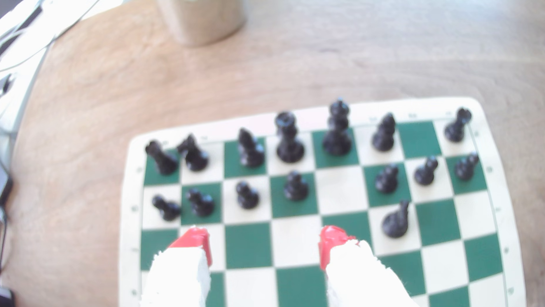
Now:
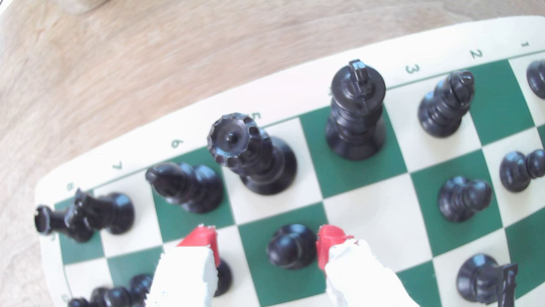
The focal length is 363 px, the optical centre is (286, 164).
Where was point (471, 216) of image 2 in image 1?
[392, 192]
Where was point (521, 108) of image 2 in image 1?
[434, 146]
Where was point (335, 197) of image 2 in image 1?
[321, 170]
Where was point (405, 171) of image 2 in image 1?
[359, 164]
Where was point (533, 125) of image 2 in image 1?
[441, 155]
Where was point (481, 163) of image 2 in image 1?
[402, 168]
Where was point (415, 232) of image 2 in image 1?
[360, 194]
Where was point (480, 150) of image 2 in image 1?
[403, 161]
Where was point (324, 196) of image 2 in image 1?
[316, 168]
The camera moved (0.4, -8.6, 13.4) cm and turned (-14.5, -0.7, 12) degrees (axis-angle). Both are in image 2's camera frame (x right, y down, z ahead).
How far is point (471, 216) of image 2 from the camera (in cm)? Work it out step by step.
Same point in image 1: (392, 192)
Lens distortion: too large to triangulate
Estimated depth ≈ 13.0 cm
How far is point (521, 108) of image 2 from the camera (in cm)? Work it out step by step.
Same point in image 1: (434, 146)
Lens distortion: too large to triangulate
Estimated depth ≈ 13.4 cm
